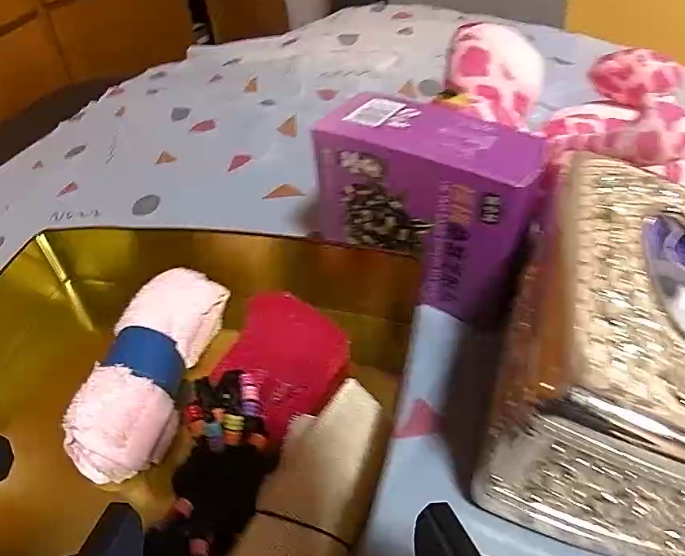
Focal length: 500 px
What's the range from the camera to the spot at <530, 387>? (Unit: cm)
About 15.6 centimetres

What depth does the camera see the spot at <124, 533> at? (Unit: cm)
About 8.6 centimetres

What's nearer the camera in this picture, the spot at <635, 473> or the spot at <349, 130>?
The spot at <635, 473>

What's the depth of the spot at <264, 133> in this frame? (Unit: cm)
About 48.8 centimetres

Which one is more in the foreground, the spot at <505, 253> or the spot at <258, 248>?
The spot at <505, 253>

